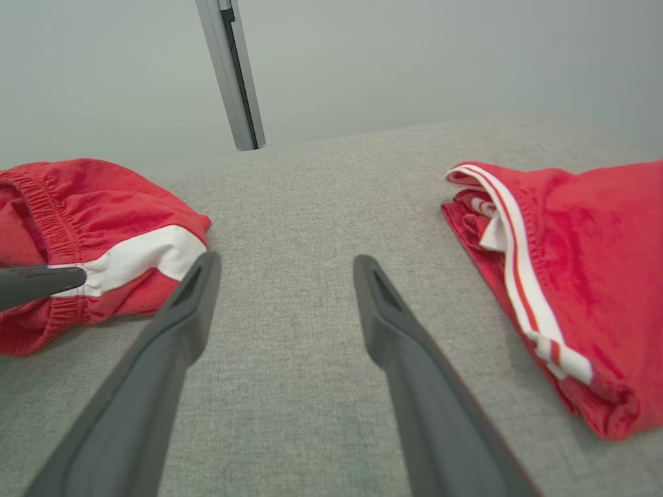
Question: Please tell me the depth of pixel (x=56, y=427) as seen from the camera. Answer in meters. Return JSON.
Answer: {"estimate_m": 0.152}

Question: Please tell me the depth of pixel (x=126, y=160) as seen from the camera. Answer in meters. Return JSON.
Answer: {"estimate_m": 0.666}

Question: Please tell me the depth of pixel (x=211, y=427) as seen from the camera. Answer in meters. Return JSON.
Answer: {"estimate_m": 0.152}

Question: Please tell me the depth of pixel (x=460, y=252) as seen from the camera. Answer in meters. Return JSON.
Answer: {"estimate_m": 0.228}

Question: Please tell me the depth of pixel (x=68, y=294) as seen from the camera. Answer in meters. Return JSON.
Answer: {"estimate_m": 0.175}

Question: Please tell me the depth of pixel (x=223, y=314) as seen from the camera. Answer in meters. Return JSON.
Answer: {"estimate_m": 0.196}

